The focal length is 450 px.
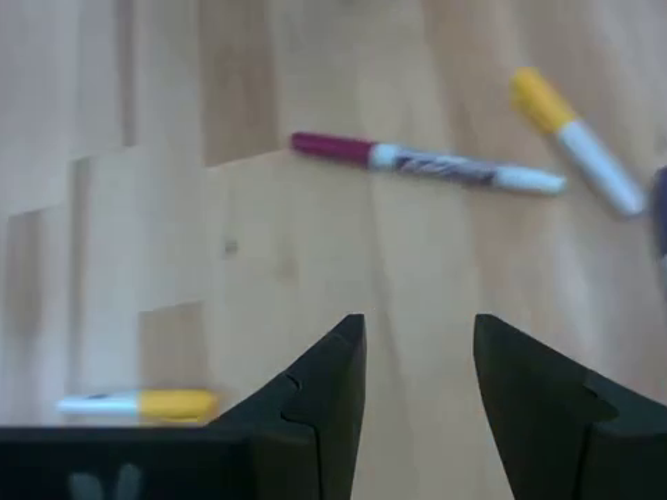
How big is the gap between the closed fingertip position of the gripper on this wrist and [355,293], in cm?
11.0

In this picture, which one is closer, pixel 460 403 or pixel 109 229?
pixel 460 403

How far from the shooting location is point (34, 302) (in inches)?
10.58

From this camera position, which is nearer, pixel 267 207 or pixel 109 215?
pixel 267 207

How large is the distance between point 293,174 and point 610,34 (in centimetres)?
17.6

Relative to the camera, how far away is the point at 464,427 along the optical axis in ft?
0.621

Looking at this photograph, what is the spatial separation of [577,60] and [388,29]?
10.1 cm

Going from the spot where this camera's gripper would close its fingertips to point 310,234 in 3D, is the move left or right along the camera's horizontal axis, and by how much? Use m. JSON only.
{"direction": "left", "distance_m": 0.032}

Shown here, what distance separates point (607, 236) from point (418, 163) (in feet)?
0.302

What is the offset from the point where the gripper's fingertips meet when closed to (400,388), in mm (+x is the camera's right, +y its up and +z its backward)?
(10, -43, -93)

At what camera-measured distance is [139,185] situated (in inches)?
10.55

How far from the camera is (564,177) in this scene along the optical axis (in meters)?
0.201

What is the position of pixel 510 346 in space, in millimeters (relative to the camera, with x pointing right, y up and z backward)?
(33, -18, -82)

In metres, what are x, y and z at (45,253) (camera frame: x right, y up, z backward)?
(-0.165, -0.002, -0.275)

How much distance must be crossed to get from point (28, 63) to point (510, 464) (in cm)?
37.2

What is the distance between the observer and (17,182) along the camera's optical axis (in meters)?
0.294

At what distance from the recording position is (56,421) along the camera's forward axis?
246mm

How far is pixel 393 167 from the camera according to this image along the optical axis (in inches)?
8.73

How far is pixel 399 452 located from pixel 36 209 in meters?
0.251

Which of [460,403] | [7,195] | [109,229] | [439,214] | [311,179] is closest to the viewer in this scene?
[460,403]

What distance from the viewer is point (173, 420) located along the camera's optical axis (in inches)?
8.81

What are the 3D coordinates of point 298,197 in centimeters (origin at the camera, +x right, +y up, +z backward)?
(-1.8, 2.7, -23.8)

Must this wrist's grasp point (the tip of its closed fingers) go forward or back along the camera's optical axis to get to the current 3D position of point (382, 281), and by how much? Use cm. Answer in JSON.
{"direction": "forward", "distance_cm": 10.7}

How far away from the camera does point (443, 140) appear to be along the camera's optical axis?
22.3 cm

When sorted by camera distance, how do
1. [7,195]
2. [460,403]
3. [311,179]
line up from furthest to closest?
[7,195], [311,179], [460,403]

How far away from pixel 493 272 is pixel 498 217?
27mm

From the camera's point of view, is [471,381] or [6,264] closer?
[471,381]
